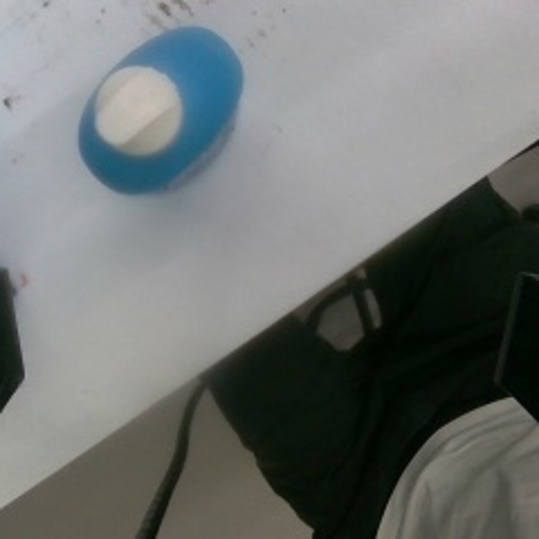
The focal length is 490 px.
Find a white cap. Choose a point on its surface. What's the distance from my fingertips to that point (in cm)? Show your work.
Where the fingertips would meet: at (253, 297), depth ≈ 11.2 cm
White cap: at (138, 95), depth ≈ 17.9 cm
Forward = object depth − fingertip depth = 17.9 − 11.2 = 6.7 cm
Right of the fingertips ≈ -3.6 cm
Down from the fingertips ≈ -7.1 cm
Straight-line distance = √(forward² + right² + down²) = √(6.7² + (-3.6)² + (-7.1)²) = 10.4 cm
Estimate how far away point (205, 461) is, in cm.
115.5
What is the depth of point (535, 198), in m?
0.98
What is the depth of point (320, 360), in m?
0.55
